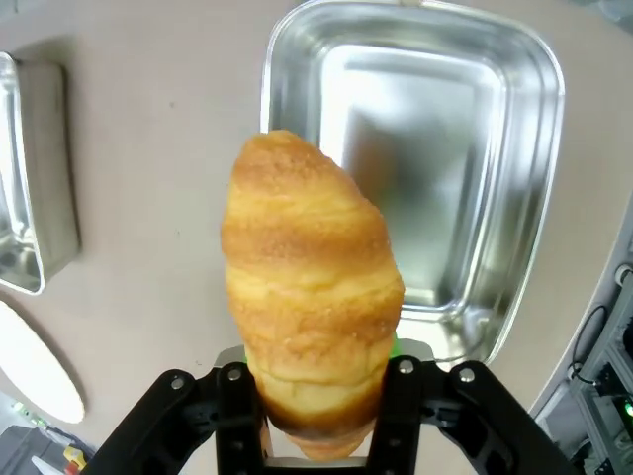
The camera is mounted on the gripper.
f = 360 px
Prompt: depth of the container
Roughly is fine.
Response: 166 mm

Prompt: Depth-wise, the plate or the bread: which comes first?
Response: The bread

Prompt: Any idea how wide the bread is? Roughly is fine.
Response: 48 mm

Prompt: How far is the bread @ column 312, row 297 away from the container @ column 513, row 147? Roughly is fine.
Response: 145 mm

